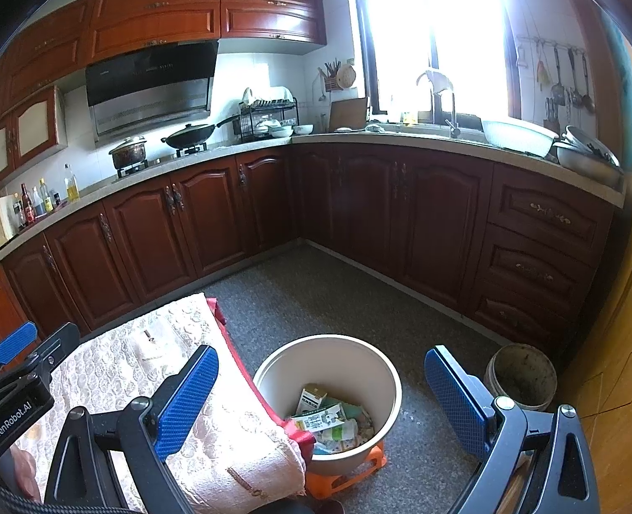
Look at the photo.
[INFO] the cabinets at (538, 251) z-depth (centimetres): 67
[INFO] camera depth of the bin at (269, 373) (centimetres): 46
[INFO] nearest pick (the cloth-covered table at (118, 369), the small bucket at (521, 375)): cloth-covered table
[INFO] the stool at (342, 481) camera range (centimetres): 51
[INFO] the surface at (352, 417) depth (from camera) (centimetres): 53
